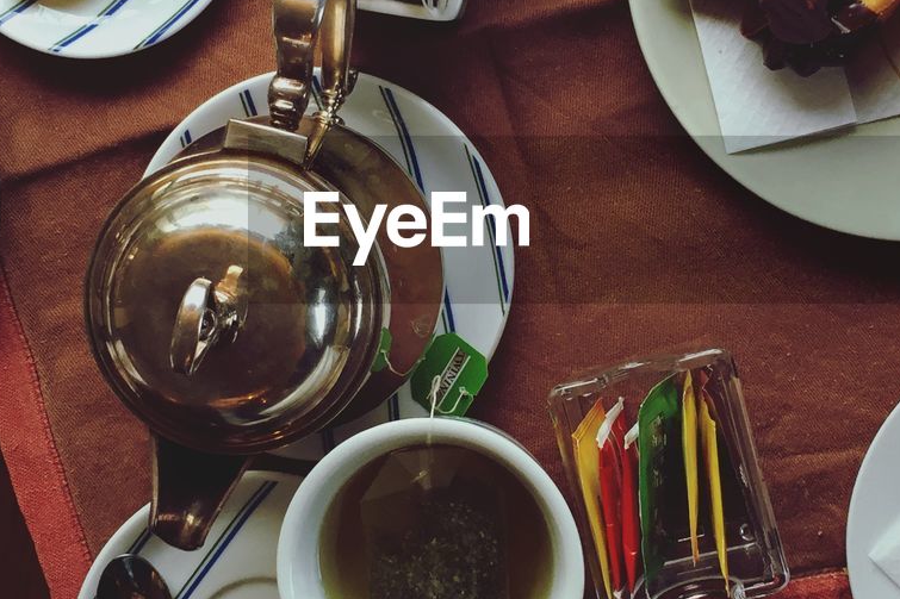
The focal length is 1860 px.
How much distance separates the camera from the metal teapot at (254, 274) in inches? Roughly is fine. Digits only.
23
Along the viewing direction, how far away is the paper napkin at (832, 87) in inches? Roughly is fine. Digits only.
28
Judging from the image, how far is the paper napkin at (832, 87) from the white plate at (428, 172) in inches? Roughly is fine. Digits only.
6
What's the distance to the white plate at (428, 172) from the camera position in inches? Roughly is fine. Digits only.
27
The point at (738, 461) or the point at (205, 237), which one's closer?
point at (205, 237)
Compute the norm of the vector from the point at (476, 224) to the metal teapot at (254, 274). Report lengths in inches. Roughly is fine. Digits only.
5
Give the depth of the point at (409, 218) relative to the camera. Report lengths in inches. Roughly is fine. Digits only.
27
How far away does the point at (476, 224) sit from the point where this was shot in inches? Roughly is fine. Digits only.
27
